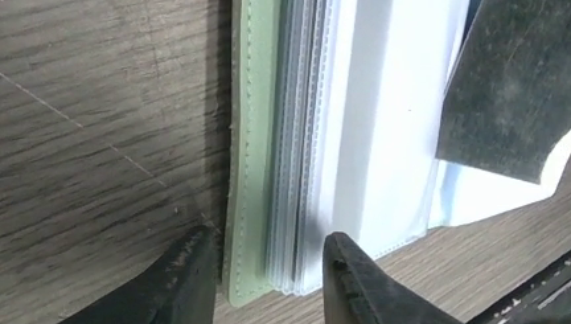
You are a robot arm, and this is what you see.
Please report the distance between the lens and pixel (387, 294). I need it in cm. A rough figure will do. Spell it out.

ten centimetres

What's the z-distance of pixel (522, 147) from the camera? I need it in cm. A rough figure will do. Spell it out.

eighteen centimetres

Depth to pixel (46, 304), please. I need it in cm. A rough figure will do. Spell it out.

thirteen centimetres

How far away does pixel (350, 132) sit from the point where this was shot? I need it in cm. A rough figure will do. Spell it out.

fifteen centimetres

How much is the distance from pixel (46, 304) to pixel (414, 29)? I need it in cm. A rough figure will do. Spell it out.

eleven centimetres

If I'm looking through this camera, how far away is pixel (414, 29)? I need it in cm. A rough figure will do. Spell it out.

fifteen centimetres

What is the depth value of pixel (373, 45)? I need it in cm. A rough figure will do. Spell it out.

fourteen centimetres

